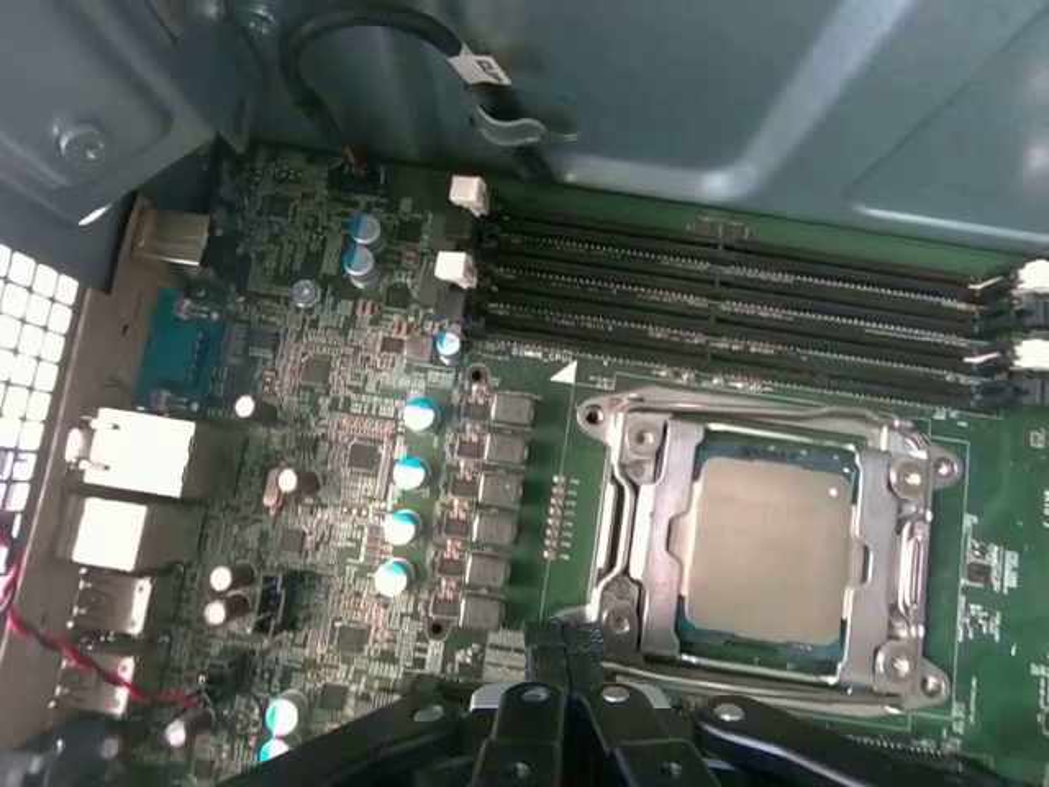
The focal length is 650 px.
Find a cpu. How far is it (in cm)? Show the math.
Position in the image: (769, 546)
Edges: (669, 537), (847, 563)
Span in pixels = sqrt((847 - 669)**2 + (563 - 537)**2) = 180 px
True span ~ 4.6 cm
Distance from the camera = focal length * true span / span in pixels = 650 * 4.6 / 180 = 16.6 cm
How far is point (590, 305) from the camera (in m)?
0.18
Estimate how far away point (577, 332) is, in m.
0.18
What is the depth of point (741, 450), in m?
0.17
